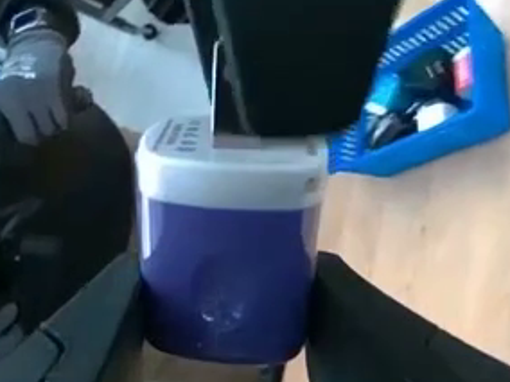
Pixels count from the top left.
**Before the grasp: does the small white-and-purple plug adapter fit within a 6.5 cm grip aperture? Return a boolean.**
True

